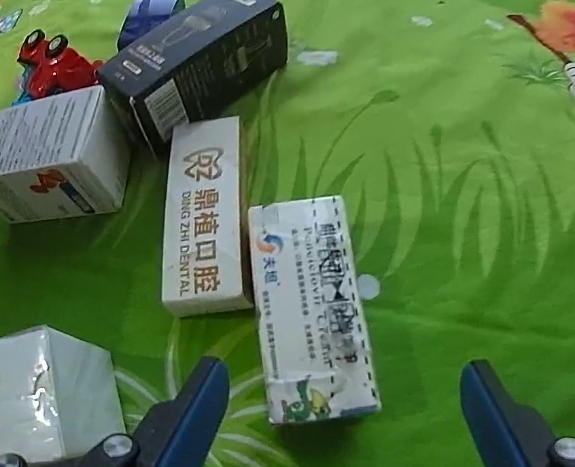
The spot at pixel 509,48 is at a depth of 21 cm.
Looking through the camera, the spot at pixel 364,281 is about 15 cm away.
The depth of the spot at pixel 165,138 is 18 cm.
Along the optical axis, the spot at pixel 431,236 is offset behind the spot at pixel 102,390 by 3 cm.
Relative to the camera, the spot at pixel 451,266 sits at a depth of 15 cm.
